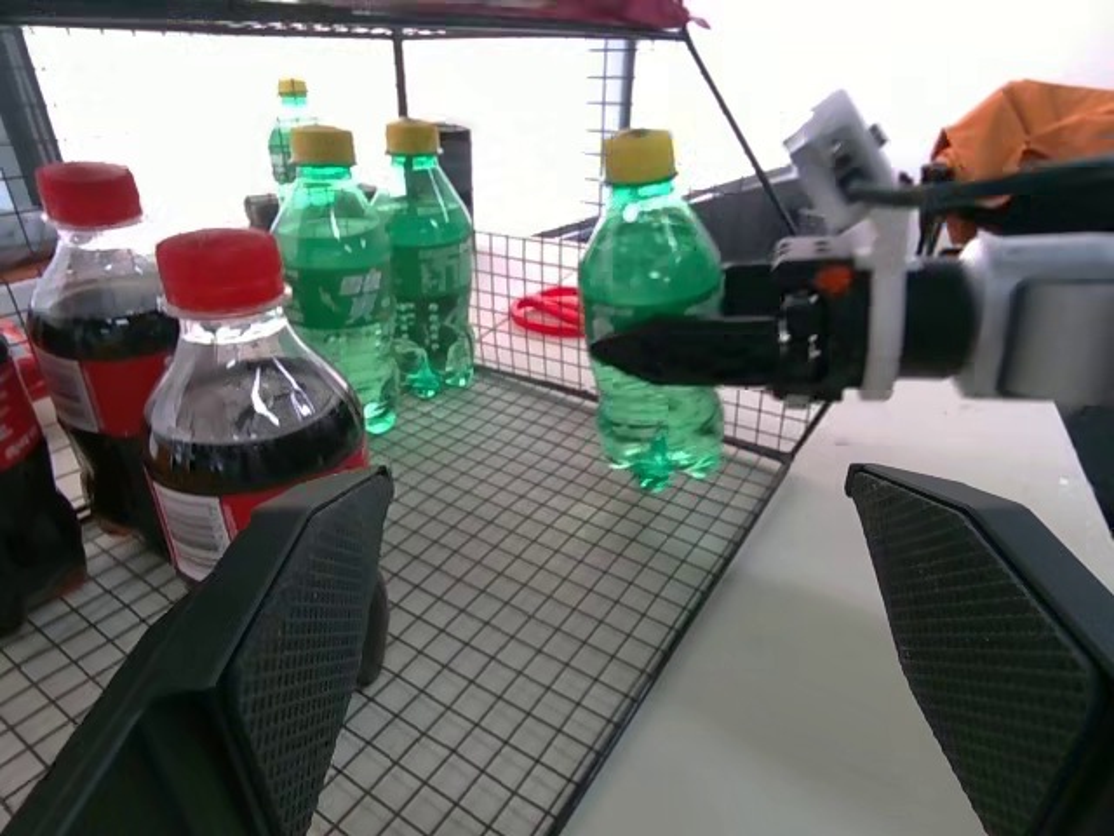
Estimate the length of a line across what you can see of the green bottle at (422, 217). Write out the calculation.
Real size ≈ 15.7 cm
Opposite edges: (407, 118), (448, 385)
Apparent size = √((448 − 407)² + (385 − 118)²) = 270 px
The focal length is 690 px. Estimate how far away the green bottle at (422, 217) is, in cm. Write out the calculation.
Distance from the camera = focal length × real size ÷ apparent size = 690 × 15.7 ÷ 270 = 40.1 cm
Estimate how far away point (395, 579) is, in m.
0.292
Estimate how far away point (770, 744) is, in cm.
23.1
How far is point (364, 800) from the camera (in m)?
0.208
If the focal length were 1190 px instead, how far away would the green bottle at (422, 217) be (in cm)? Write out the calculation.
Distance from the camera = focal length × real size ÷ apparent size = 1190 × 15.7 ÷ 270 = 69.2 cm
